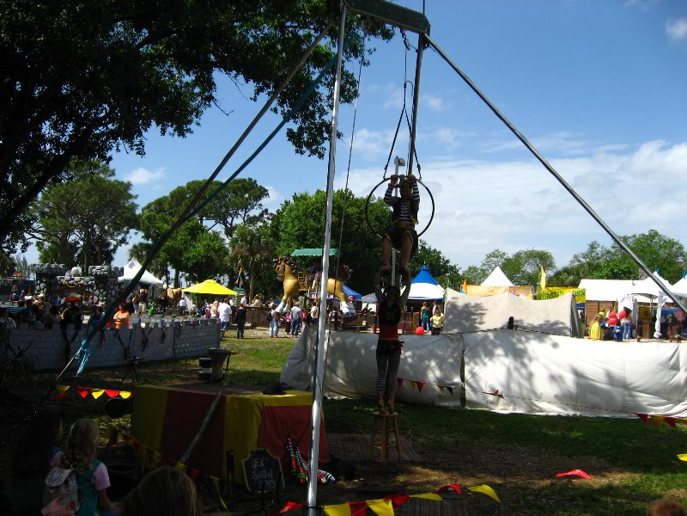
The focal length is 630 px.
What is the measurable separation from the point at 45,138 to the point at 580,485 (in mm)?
9040

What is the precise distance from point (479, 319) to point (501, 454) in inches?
203

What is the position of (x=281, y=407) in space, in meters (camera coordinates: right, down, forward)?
(-0.61, 1.46, 6.21)

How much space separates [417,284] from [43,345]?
1879cm

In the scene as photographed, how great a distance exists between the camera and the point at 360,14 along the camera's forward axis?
19.4 ft

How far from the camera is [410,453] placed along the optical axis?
748cm

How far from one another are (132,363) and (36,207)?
46.1 m

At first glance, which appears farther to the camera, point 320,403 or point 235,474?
point 235,474

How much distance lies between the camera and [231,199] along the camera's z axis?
218 feet

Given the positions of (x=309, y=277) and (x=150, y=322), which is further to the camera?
(x=309, y=277)

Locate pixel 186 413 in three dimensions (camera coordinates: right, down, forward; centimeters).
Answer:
(-155, 154, 629)

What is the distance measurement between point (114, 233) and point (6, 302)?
34.2 metres

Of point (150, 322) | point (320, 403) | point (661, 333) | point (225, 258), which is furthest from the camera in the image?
point (225, 258)

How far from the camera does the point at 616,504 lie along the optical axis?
5.58m

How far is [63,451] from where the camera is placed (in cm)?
384

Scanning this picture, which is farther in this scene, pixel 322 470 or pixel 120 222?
pixel 120 222

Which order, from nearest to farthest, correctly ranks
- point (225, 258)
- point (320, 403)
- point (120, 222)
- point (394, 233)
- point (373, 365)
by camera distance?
1. point (320, 403)
2. point (394, 233)
3. point (373, 365)
4. point (225, 258)
5. point (120, 222)

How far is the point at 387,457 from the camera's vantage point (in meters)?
7.20

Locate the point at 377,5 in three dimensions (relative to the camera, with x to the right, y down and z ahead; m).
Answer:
(0.32, -2.36, 5.95)

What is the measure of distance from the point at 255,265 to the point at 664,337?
24.1 metres

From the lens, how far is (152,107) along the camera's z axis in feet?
31.9

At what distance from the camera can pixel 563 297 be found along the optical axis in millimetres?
12719

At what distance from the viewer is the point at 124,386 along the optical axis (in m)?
11.5
